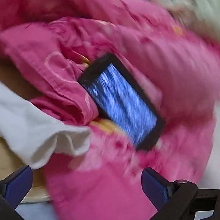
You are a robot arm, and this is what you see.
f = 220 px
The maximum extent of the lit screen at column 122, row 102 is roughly 11.6 cm.
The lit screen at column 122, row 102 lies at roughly 31.7 cm from the camera.
